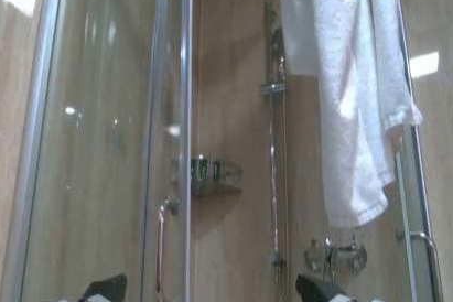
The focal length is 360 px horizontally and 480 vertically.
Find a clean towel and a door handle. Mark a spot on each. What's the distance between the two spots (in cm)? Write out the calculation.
Clean towel: pixel (341, 14), depth ≈ 64.1 cm
Door handle: pixel (170, 205), depth ≈ 69.4 cm
Difference across the image ≈ 40.0 cm
Depth difference = 69.4 - 64.1 = 5.3 cm
Total distance = √(difference across the image² + depth difference²) = √(40.0² + 5.3²) = 40.3 cm
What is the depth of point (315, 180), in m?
1.41
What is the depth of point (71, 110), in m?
0.99
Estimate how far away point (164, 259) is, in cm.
66.7
